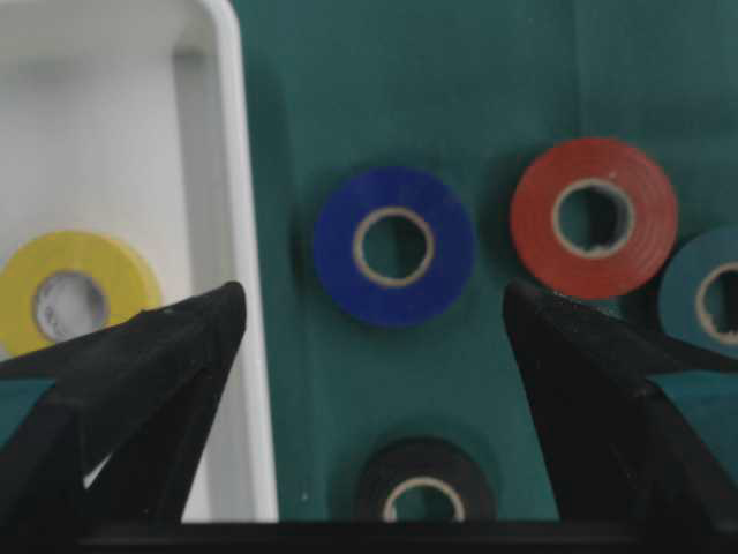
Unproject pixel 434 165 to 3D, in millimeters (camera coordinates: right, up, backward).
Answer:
(36, 51, -355)

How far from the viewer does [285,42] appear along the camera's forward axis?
35.8 cm

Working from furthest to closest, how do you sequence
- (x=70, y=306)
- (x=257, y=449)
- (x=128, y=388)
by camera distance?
(x=70, y=306) > (x=257, y=449) > (x=128, y=388)

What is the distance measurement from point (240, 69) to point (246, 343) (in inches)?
4.73

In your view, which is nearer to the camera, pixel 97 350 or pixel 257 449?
pixel 97 350

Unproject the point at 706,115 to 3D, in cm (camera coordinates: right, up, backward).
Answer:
(16.4, 7.4, -34.7)

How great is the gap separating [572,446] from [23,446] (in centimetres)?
9.1

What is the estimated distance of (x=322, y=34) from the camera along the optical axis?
1.171 ft

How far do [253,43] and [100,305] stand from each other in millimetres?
146

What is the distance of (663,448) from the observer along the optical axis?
9.2 centimetres

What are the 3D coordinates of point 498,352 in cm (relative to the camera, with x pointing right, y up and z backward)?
(6.7, -3.9, -35.5)

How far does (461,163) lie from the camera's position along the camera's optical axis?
354mm

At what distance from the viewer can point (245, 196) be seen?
32.1 cm

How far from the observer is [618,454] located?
4.23 inches

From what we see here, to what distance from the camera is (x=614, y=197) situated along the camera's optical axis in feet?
1.11

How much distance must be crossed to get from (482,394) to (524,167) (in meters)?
0.11

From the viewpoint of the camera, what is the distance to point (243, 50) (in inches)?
14.13

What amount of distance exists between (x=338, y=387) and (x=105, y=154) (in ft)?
0.53

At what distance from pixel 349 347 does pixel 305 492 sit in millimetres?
74

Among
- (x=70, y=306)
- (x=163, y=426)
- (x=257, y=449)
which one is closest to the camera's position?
(x=163, y=426)

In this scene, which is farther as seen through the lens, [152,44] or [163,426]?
[152,44]

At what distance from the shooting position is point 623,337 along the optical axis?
12.0cm

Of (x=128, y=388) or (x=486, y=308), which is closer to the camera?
(x=128, y=388)
